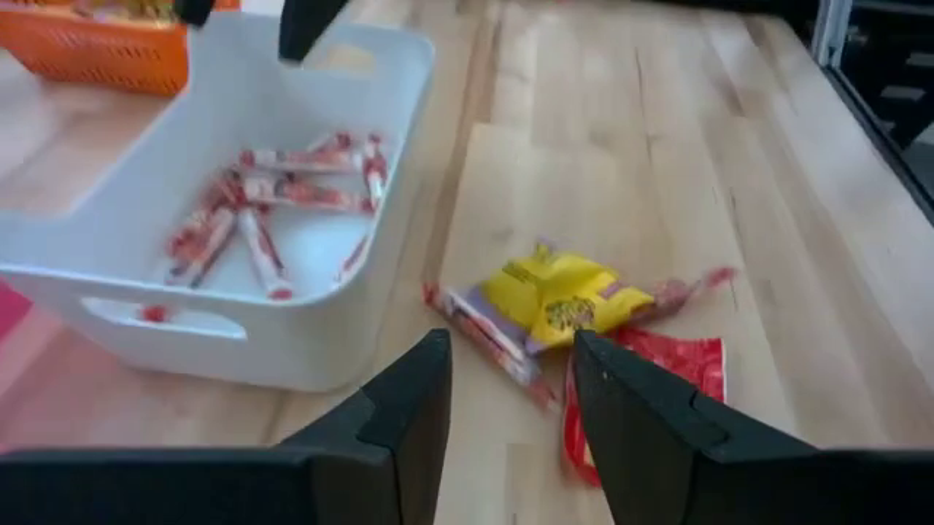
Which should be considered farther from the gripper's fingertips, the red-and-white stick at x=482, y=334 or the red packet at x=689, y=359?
The red packet
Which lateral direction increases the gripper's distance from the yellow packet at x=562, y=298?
Left
